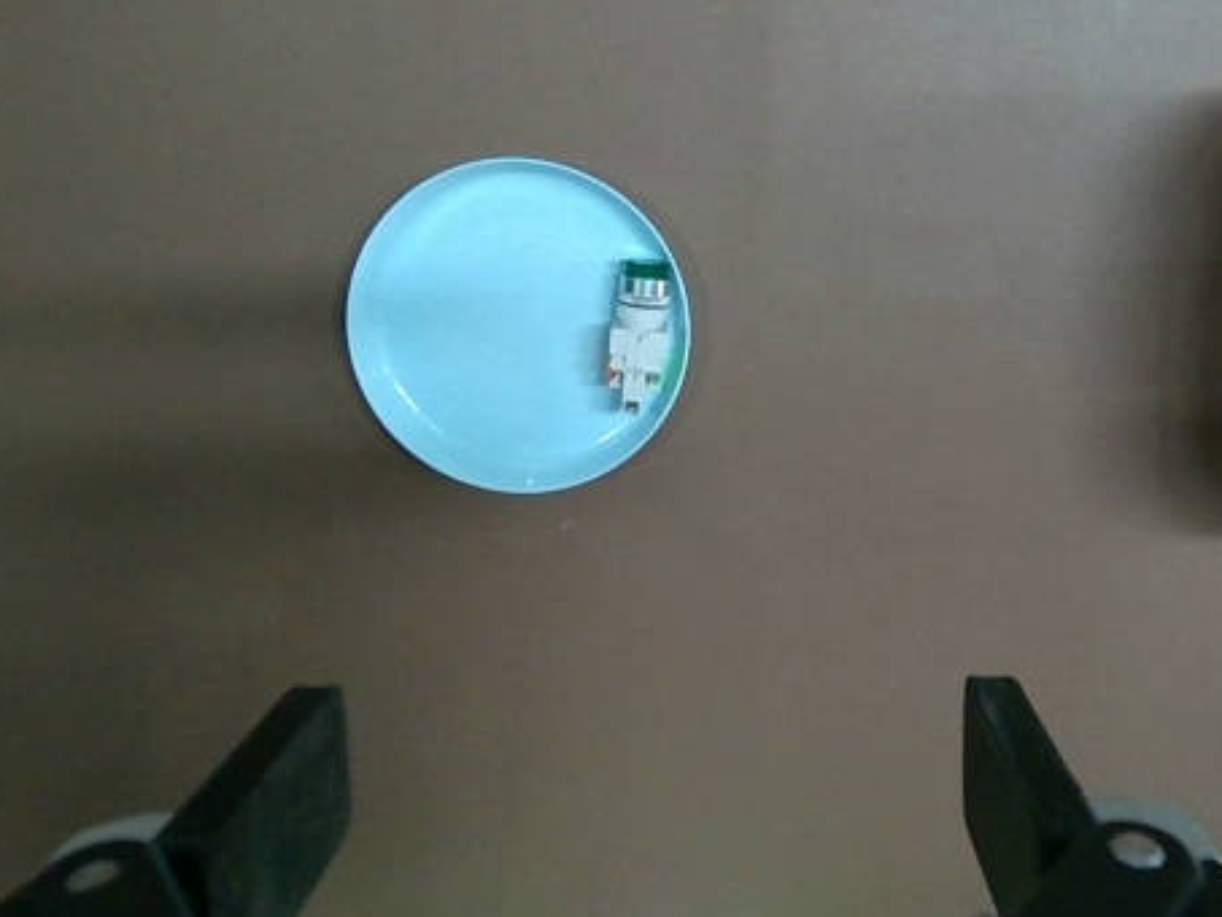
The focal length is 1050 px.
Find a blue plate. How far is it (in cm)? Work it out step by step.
Pixel: (481, 300)
Edge pixels: (346, 326), (689, 326)
Size in pixels = 689 − 346 = 343 px
True size ≈ 18.6 cm
Distance from the camera = focal length × true size / size in pixels = 1050 × 18.6 / 343 = 56.9 cm
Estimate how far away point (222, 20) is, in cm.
54.8
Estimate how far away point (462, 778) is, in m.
0.632
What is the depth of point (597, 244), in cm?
57.1
